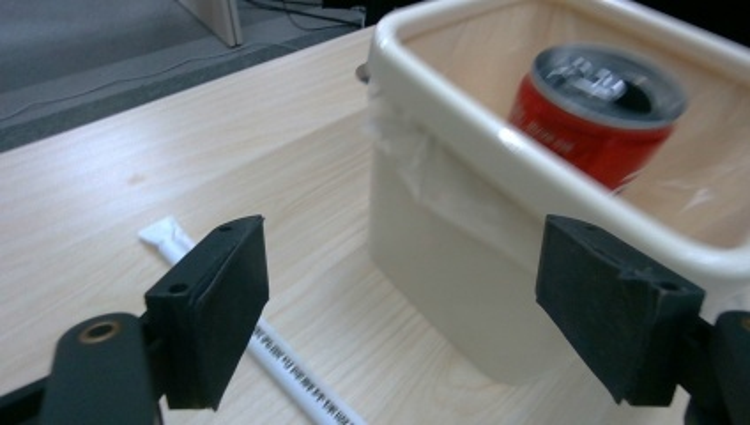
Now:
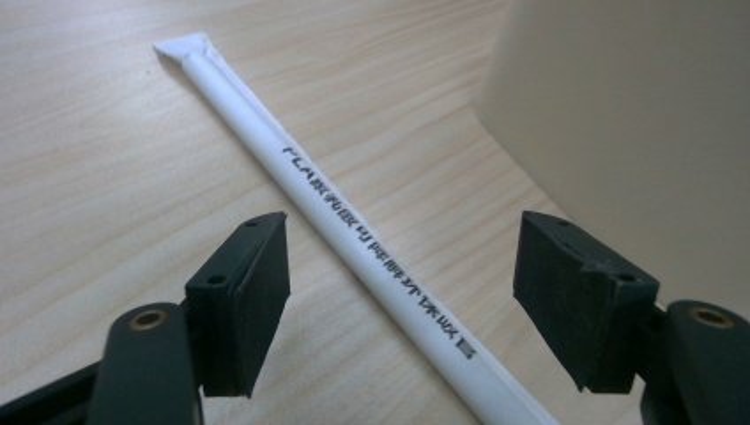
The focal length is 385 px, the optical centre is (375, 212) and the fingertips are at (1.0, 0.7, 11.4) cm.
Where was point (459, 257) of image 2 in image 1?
[355, 365]
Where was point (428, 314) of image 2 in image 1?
[329, 412]
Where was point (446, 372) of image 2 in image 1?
out of view
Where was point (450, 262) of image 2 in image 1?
[349, 370]
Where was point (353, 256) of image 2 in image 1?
[281, 379]
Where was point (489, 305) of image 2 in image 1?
[375, 397]
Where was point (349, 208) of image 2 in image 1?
[279, 341]
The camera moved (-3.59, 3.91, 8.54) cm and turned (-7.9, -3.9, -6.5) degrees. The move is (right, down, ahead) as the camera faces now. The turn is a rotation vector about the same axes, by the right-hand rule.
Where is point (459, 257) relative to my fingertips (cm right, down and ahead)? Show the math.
In image 1: (355, 365)
Lens distortion: small
Corrected for the turn = (355, 365) rotated by (7.9, 3.9, 6.5) degrees = (368, 305)
Disparity in x = 368 - 459 = -91 px
Pixels from centre = 368 - 375 = -7 px
Depth = (focal length * move right - pixels from centre * move ahead) / disparity = (385 * (-3.59) - (-7) * 8.54) / (-91) = (-1382.15 - (-59.78)) / (-91) = -1322.37 / (-91) = 14.5 cm
Right of the camera = (x - centre x) * depth / focal length = (459 - 375) * 14.5 / 385 = 3.2 cm
Down from the camera = (y - centre y) * depth / focal length = (257 - 212) * 14.5 / 385 = 1.7 cm
Offset = (right, down, depth) - fingertips = (3.2, 1.7, 14.5) - (1.0, 0.7, 11.4) = (2.2, 1.0, 3.1) cm
Between the fingers? no
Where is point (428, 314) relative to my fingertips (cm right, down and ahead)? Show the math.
In image 1: (329, 412)
Lens distortion: small
Corrected for the turn = (329, 412) rotated by (7.9, 3.9, 6.5) degrees = (339, 343)
Disparity in x = 339 - 428 = -89 px
Pixels from centre = 339 - 375 = -36 px
Depth = (focal length * move right - pixels from centre * move ahead) / disparity = (385 * (-3.59) - (-36) * 8.54) / (-89) = (-1382.15 - (-307.44)) / (-89) = -1074.71 / (-89) = 12.1 cm
Right of the camera = (x - centre x) * depth / focal length = (428 - 375) * 12.1 / 385 = 1.7 cm
Down from the camera = (y - centre y) * depth / focal length = (314 - 212) * 12.1 / 385 = 3.2 cm
Offset = (right, down, depth) - fingertips = (1.7, 3.2, 12.1) - (1.0, 0.7, 11.4) = (0.7, 2.5, 0.7) cm
Between the fingers? no
